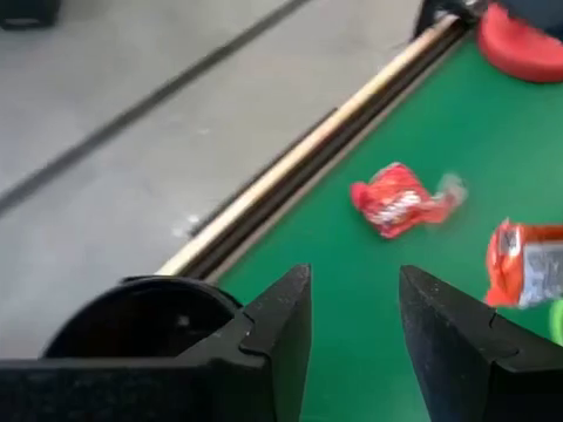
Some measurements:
Please tell me the depth of the surface at (276, 246) as seen from the camera.
(1) 0.39 meters
(2) 0.62 meters
(3) 0.25 meters
(1) 0.39 meters
Please tell me the depth of the surface at (73, 16) as seen from the camera.
(1) 7.59 meters
(2) 1.91 meters
(3) 3.81 meters
(2) 1.91 meters
Please tell me the depth of the surface at (154, 231) as seen from the camera.
(1) 2.27 meters
(2) 1.35 meters
(3) 3.82 meters
(2) 1.35 meters
Please tell me the depth of the surface at (185, 223) as seen from the camera.
(1) 0.32 meters
(2) 1.35 meters
(3) 0.65 meters
(4) 2.78 meters
(2) 1.35 meters
Please tell me the depth of the surface at (124, 307) as seen from the camera.
(1) 0.49 meters
(2) 0.28 meters
(3) 0.16 meters
(2) 0.28 meters
Please tell me the depth of the surface at (136, 18) as seen from the camera.
(1) 1.87 meters
(2) 0.92 meters
(1) 1.87 meters
From where this photo was taken, how far away is the surface at (263, 20)?
(1) 1.79 meters
(2) 0.61 meters
(3) 0.87 meters
(4) 1.25 meters
(1) 1.79 meters
Now find how far the surface at (73, 16) is from the surface at (136, 18).
(1) 0.30 meters
(2) 0.84 meters
(3) 0.43 meters
(4) 0.60 meters
(1) 0.30 meters
